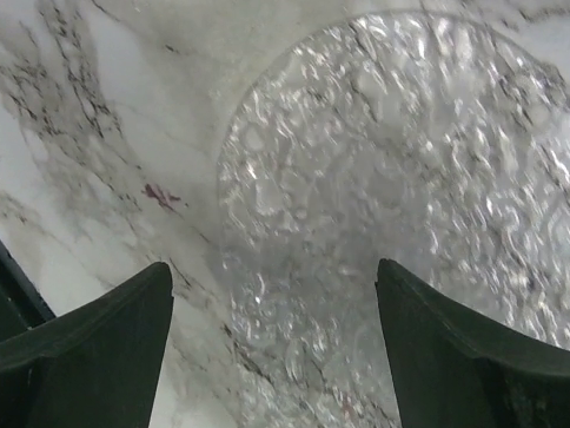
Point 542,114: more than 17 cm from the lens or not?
no
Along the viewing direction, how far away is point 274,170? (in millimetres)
about 155 mm
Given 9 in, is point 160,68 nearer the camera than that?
yes
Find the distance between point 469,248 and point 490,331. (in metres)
about 0.066 m
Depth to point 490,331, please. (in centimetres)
about 8.5 cm
